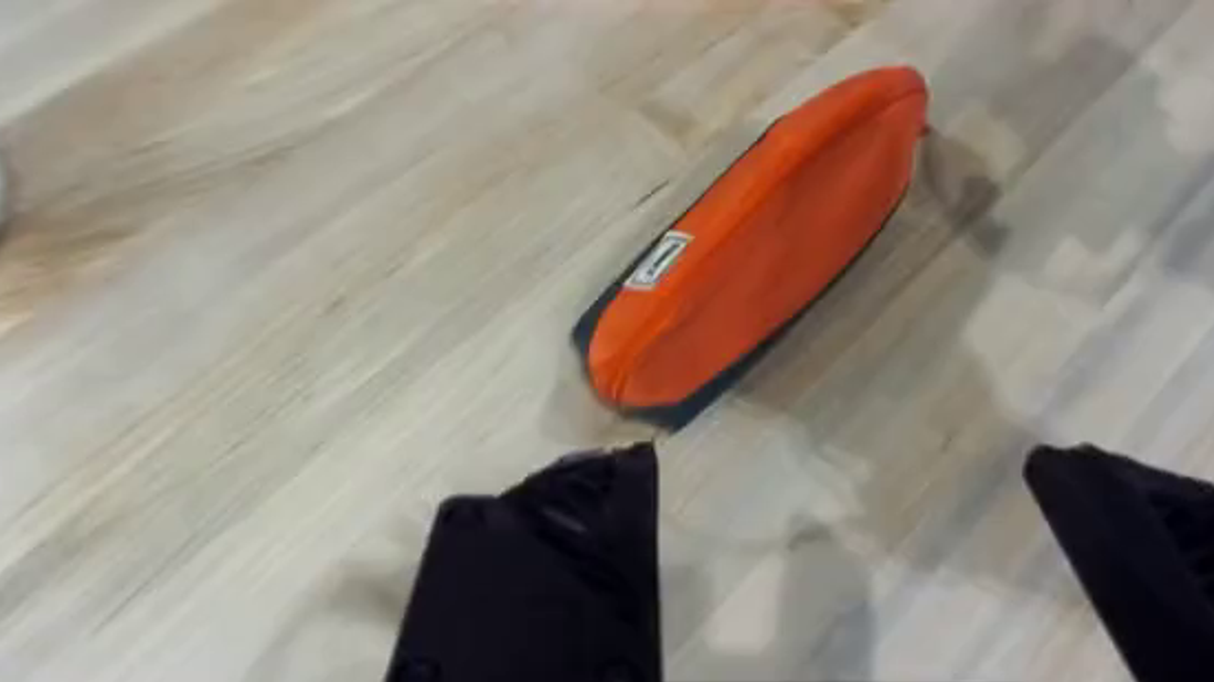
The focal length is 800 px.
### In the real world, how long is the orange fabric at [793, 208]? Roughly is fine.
Around 22 cm.

